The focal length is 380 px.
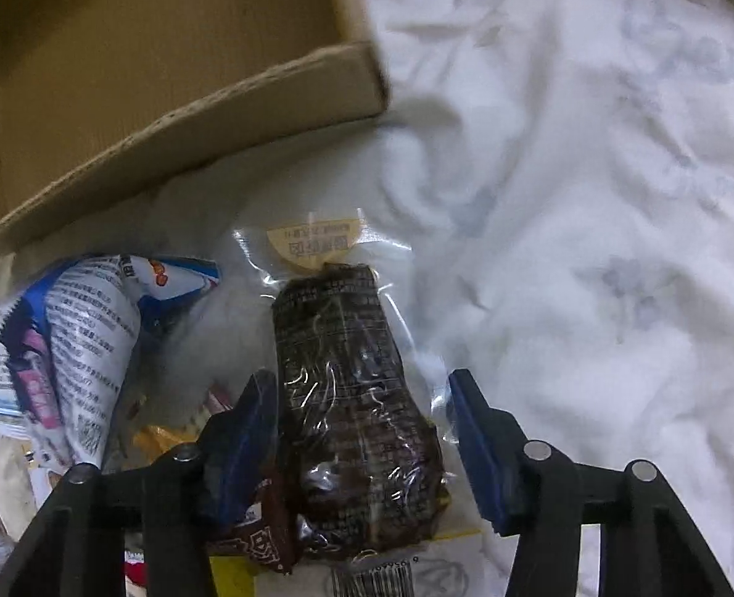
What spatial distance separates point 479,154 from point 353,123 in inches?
2.01

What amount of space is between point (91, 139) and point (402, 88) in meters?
0.169

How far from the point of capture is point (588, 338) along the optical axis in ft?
0.385

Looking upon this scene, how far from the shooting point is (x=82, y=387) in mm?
95

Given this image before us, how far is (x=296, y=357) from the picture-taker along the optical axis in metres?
0.119

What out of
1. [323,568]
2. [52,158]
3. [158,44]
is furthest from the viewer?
[52,158]

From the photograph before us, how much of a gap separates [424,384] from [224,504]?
85mm

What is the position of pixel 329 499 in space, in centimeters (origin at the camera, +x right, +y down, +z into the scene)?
(-1.0, 5.3, 9.0)

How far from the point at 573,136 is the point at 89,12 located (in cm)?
27.1

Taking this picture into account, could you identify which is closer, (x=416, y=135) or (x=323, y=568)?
(x=323, y=568)

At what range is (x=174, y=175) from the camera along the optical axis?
146mm

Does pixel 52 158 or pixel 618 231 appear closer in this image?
pixel 618 231

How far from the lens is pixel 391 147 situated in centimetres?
13.7

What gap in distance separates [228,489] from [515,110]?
14.2cm

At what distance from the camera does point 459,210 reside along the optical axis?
0.129 meters

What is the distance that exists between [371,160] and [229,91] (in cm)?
8.2

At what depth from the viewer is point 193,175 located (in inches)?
5.86

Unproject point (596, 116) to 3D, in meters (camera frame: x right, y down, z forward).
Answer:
(0.084, -0.065, 0.109)

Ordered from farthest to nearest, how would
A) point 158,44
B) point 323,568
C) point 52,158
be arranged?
point 52,158 > point 158,44 > point 323,568

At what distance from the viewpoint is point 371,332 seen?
121mm

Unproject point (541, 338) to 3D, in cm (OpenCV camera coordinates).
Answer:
(6.0, 1.4, 12.2)

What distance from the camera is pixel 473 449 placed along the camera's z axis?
0.087 meters

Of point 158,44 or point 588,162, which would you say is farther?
point 158,44
